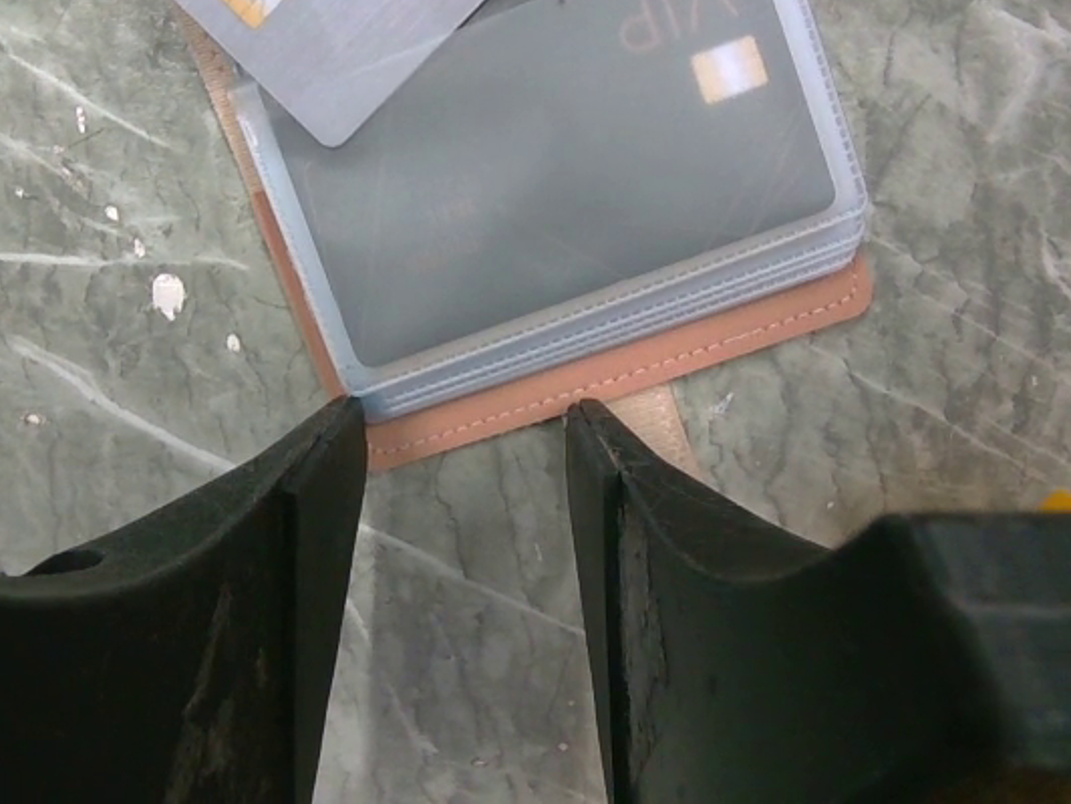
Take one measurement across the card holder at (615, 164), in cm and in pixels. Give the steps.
Physical span ≈ 9.5 cm
Edges: (277, 221), (813, 30)
Span in pixels = √((813 - 277)² + (221 - 30)²) = 569 px
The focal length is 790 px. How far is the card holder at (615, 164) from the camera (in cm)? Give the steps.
Depth = focal length · physical span / span in pixels = 790 · 9.5 / 569 = 13.2 cm
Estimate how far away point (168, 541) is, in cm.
8.3
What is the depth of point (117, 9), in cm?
14.4
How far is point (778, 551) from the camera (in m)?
0.07
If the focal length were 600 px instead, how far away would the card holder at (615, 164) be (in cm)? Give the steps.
Depth = focal length · physical span / span in pixels = 600 · 9.5 / 569 = 10.0 cm
